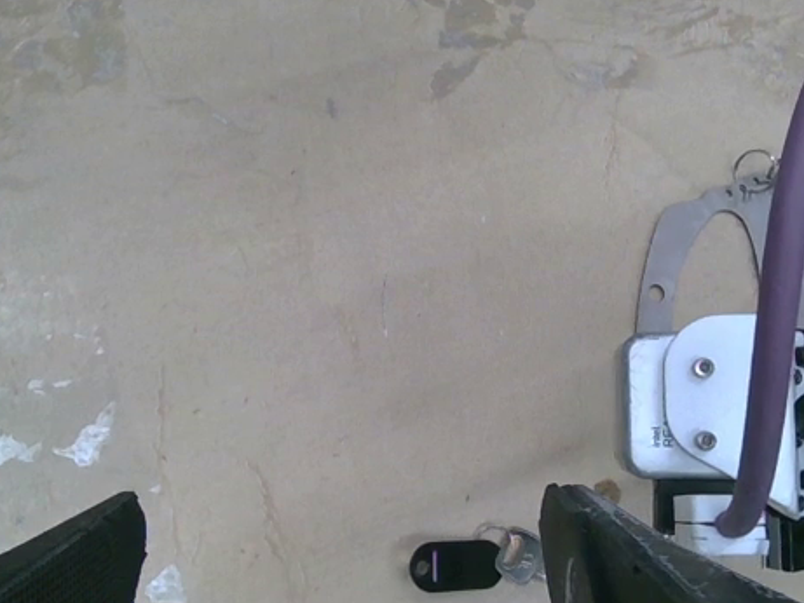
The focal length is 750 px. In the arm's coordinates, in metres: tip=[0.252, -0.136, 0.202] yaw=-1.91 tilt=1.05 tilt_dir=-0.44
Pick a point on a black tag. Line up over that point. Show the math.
Black tag: pixel (450, 567)
Spot straight below the gripper: (293, 514)
Gap right in the picture ≈ 0.069 m
Gap up in the picture ≈ -0.023 m
Picture right, in the arm's axes = (cos(yaw), sin(yaw)) = (cos(-1.91), sin(-1.91)) = (-0.333, -0.943)
Picture up, in the arm's axes = (-sin(yaw), cos(yaw)) = (0.943, -0.333)
Move = gap right × picture right + gap up × picture up = 0.069 × (-0.333, -0.943) + (-0.023) × (0.943, -0.333) = (-0.045, -0.057) m
Target = tip + move = (0.252, -0.136) + (-0.045, -0.057) = (0.207, -0.193) m
Length of the move = √((-0.045)² + (-0.057)²) = 0.073 m
Lined up to begin with (within 0.02 m)? 0.073 ≥ 0.02, so no
